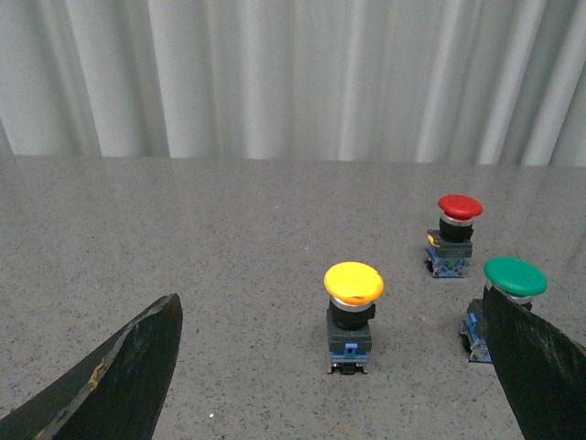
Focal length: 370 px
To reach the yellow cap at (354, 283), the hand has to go right.
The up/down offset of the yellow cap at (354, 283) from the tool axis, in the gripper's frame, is 8 cm down.
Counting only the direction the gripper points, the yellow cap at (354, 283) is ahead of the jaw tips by 11 cm.
